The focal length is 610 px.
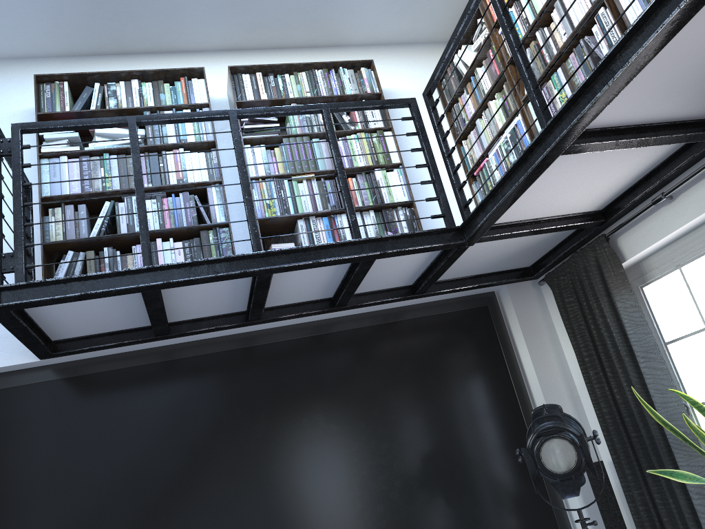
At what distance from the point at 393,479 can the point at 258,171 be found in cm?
205

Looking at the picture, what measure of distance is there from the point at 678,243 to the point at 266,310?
7.63ft

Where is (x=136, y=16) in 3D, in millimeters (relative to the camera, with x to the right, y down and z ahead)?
(-1424, -1472, 4025)

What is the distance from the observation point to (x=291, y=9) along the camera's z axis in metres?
4.28

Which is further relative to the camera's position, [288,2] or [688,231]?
[288,2]

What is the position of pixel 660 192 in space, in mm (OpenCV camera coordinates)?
(1567, -241, 3102)

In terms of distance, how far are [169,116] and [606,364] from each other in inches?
109

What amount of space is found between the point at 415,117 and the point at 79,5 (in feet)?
7.38

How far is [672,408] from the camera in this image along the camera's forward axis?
310cm

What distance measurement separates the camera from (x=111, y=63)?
426cm

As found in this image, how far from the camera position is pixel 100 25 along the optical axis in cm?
402

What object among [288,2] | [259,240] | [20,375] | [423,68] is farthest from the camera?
[423,68]

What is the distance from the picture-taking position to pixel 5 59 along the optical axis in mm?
4102

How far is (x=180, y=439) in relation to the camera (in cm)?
348

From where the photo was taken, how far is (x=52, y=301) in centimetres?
264

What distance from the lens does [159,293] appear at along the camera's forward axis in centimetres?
288

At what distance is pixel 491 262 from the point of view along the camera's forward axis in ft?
12.8

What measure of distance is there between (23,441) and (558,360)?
3250 millimetres

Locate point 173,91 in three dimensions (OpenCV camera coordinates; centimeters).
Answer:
(-116, -97, 397)

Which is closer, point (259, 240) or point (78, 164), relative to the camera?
point (259, 240)

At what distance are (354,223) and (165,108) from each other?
1.63m

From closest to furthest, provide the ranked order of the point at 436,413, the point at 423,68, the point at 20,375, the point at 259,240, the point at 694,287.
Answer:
the point at 259,240 < the point at 694,287 < the point at 20,375 < the point at 436,413 < the point at 423,68

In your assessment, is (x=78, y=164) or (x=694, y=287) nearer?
(x=694, y=287)
